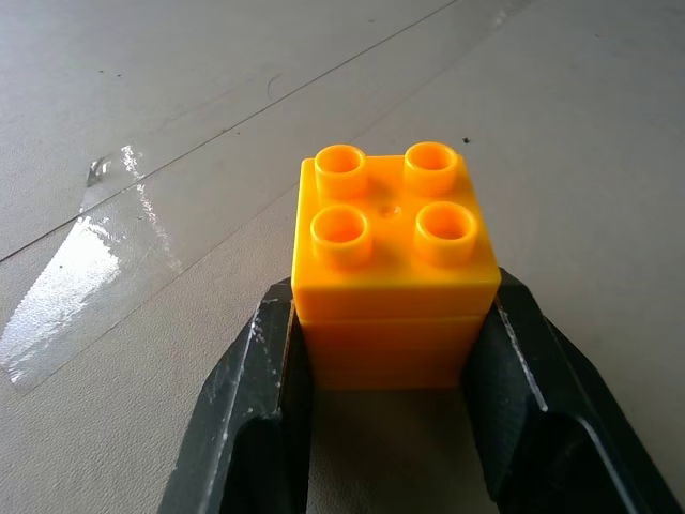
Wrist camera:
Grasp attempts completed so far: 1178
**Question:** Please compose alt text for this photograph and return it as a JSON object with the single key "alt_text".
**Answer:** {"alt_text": "A yellow-orange toy building block between the black jaws of a gripper, above a grey surface."}

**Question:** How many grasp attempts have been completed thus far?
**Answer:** 1178 grasp attempts

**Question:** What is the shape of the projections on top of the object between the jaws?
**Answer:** Hollow cylinders

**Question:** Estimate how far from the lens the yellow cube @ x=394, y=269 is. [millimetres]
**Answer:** 66 mm.

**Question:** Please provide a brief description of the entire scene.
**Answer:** A yellow-orange toy building block with four hollow studs on top sits between the two black jaws of a gripper. Beneath it is a plain grey surface marked by thin lines and a few dark specks. A shiny, transparent strip resembling adhesive tape lies on the surface to the left.

